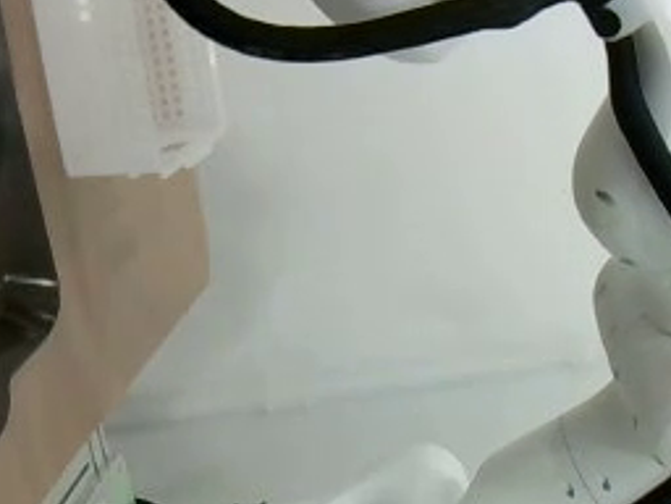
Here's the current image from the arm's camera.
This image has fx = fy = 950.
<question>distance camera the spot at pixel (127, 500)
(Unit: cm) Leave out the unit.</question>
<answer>108.3</answer>
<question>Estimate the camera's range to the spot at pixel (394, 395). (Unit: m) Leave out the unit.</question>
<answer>1.842</answer>
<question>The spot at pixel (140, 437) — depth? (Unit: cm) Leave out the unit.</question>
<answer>190.1</answer>
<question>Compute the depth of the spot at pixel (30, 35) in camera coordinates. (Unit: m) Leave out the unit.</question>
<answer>0.618</answer>
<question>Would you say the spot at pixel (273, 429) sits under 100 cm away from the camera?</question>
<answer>no</answer>
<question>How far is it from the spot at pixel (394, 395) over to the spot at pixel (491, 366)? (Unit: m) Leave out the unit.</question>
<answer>0.200</answer>
